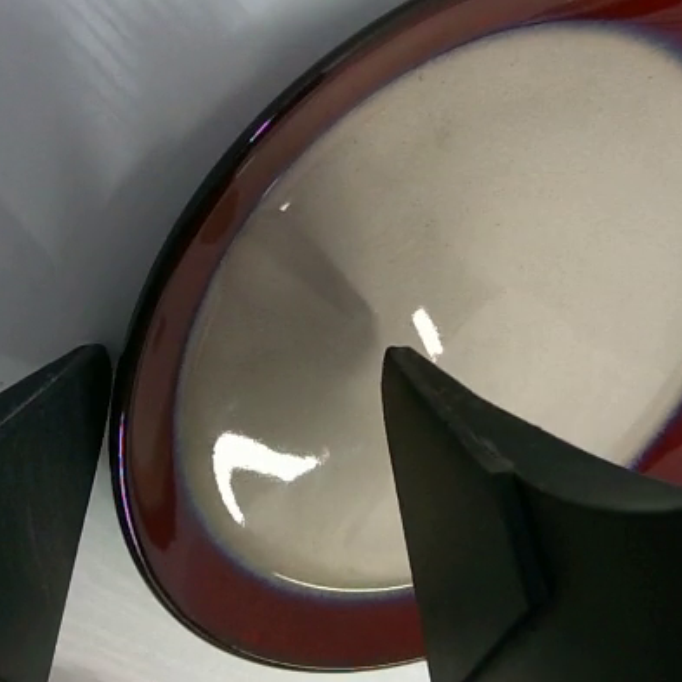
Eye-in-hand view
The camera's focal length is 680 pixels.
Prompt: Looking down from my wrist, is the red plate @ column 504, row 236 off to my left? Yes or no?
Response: no

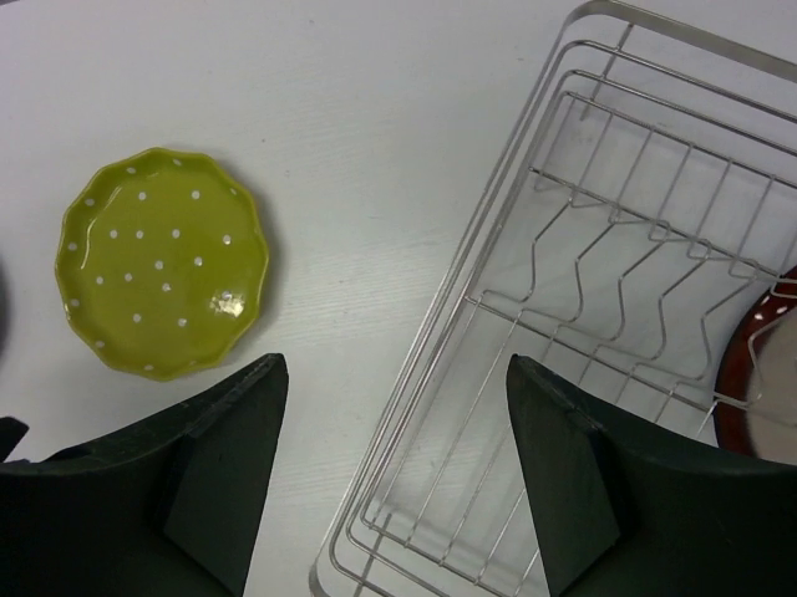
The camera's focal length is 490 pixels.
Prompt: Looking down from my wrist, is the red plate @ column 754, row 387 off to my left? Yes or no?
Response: no

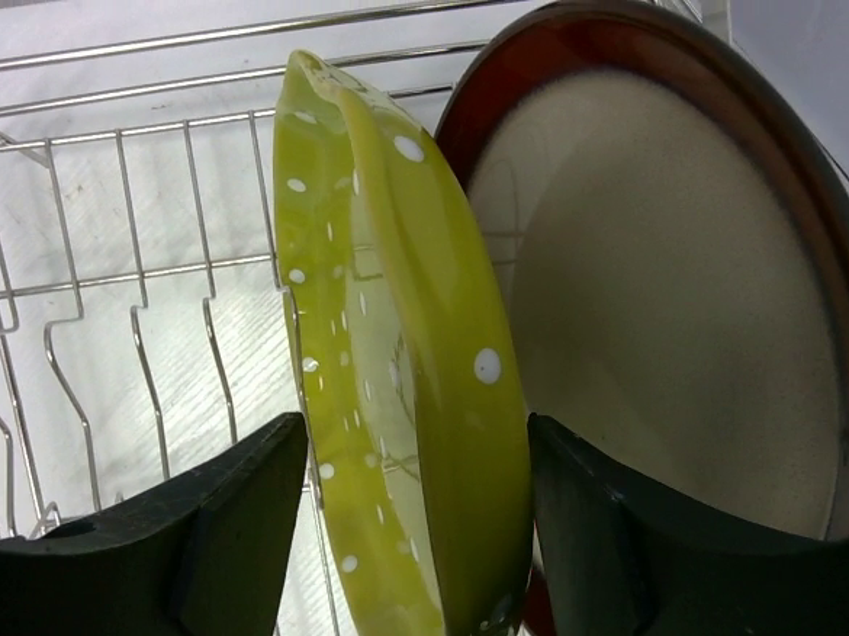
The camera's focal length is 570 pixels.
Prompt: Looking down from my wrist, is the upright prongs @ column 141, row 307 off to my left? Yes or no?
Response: yes

